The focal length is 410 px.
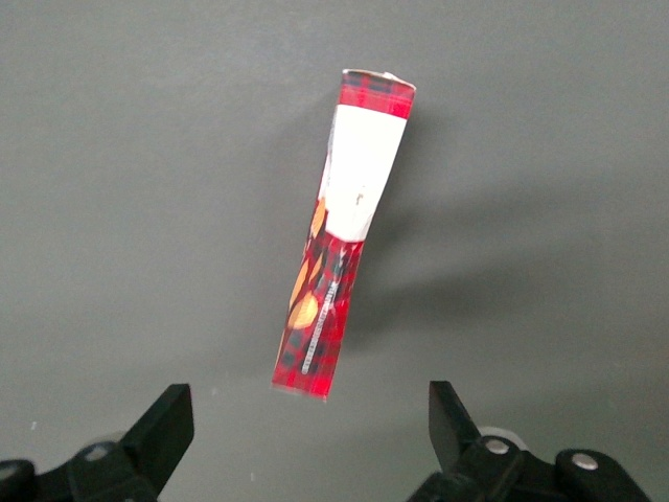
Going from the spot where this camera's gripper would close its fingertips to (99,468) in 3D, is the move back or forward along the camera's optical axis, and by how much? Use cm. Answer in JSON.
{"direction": "back", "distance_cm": 6.6}

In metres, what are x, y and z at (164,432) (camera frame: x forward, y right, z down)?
(0.125, -0.054, 0.055)

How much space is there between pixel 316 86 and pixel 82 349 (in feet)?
1.080

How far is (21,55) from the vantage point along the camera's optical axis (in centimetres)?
31.0

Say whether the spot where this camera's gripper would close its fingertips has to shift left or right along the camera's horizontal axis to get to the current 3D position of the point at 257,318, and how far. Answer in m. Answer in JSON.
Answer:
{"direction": "left", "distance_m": 0.061}

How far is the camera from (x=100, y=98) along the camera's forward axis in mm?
318

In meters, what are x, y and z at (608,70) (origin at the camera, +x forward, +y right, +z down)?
(0.300, 0.202, -0.138)

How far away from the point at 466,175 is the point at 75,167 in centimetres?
32.3

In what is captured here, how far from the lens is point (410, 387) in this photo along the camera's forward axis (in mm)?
390

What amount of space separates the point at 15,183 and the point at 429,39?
357 millimetres

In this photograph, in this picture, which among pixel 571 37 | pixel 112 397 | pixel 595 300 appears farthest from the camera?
pixel 112 397

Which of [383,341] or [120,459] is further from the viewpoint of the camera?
[383,341]

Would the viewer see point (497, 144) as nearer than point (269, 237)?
Yes

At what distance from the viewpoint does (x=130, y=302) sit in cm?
37.3

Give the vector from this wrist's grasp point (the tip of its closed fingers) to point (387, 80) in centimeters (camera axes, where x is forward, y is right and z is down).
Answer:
(4.6, 3.8, -14.4)

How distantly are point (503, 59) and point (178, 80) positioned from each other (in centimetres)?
24.7

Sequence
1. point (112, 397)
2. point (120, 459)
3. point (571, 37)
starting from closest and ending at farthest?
1. point (120, 459)
2. point (571, 37)
3. point (112, 397)

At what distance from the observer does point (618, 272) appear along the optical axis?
348mm

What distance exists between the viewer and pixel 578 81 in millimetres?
302

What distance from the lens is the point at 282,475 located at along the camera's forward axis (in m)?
0.429

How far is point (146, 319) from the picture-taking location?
14.86 inches

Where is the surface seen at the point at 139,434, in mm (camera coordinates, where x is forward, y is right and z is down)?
(114, -56, 50)

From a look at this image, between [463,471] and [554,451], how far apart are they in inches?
15.65

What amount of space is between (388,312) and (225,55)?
0.815ft

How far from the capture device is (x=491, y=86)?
12.03 inches

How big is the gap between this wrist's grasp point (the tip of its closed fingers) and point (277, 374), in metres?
0.115

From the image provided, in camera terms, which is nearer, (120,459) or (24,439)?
(120,459)
